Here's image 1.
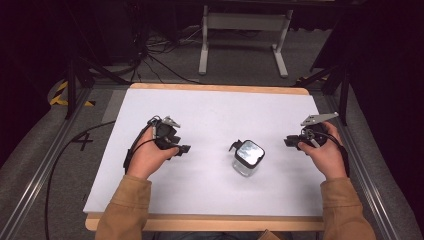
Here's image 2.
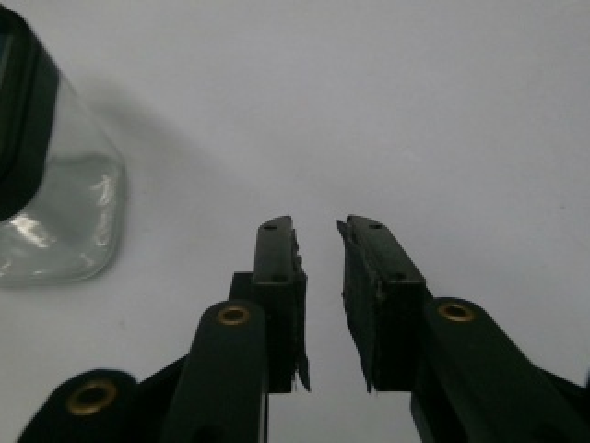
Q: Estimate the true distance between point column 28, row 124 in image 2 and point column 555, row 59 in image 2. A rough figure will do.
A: 28 cm
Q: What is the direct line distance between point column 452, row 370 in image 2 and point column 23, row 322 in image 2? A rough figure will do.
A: 18 cm
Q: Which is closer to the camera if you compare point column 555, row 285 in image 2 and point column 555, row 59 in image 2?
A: point column 555, row 285 in image 2
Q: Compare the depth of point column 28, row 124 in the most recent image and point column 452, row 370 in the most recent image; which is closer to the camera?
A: point column 452, row 370 in the most recent image
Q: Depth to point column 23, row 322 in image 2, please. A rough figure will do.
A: 17 cm
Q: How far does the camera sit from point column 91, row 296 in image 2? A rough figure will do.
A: 18 cm
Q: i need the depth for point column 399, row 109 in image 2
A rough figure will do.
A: 22 cm
